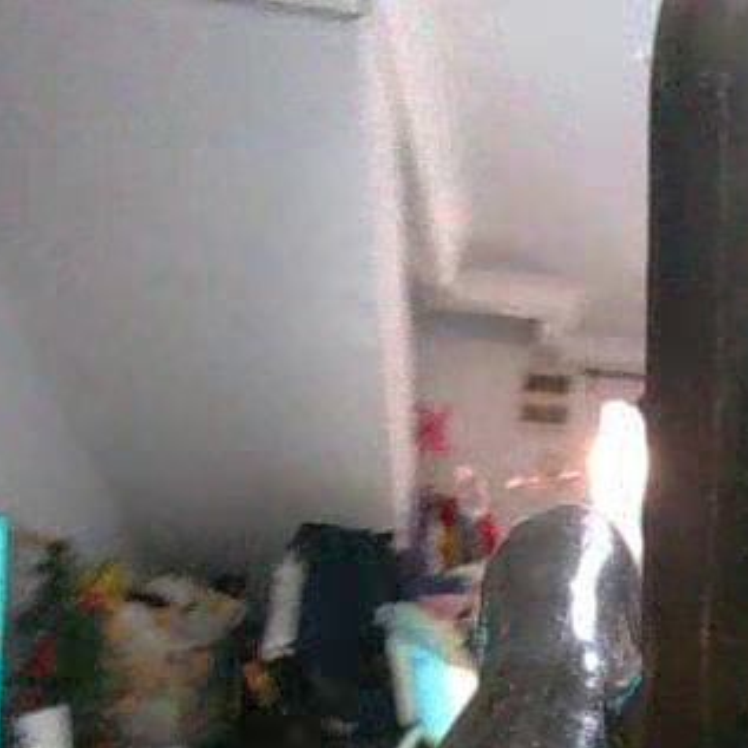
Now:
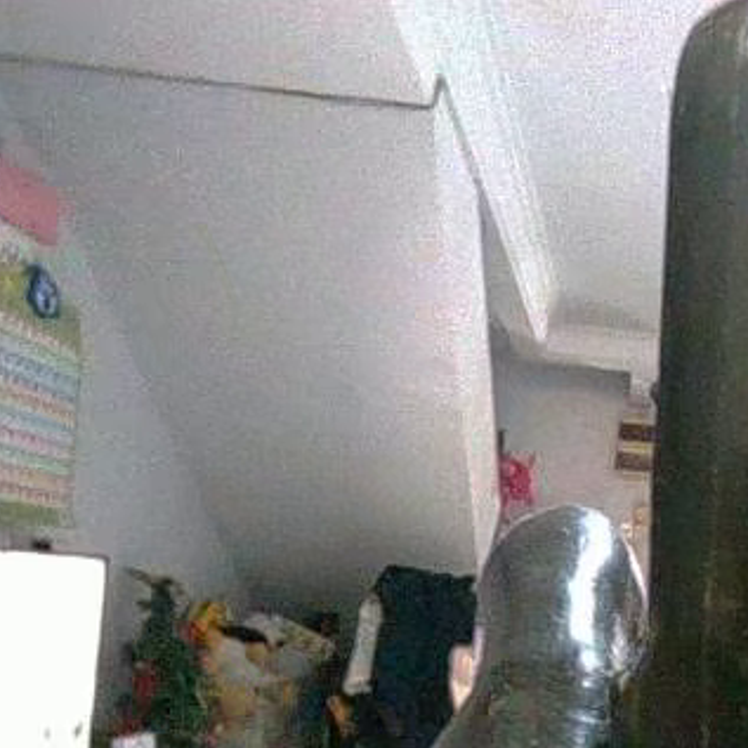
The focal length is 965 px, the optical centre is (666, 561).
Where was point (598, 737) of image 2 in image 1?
on the gripper
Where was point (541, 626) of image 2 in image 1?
on the gripper
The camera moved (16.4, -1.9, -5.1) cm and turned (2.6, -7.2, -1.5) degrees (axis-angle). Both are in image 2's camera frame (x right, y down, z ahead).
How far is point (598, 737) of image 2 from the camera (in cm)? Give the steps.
In image 1: it moves with the camera, so can't triangulate
Estimated depth ≈ 6.6 cm
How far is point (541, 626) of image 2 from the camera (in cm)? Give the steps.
In image 1: it moves with the camera, so can't triangulate
Estimated depth ≈ 7.5 cm
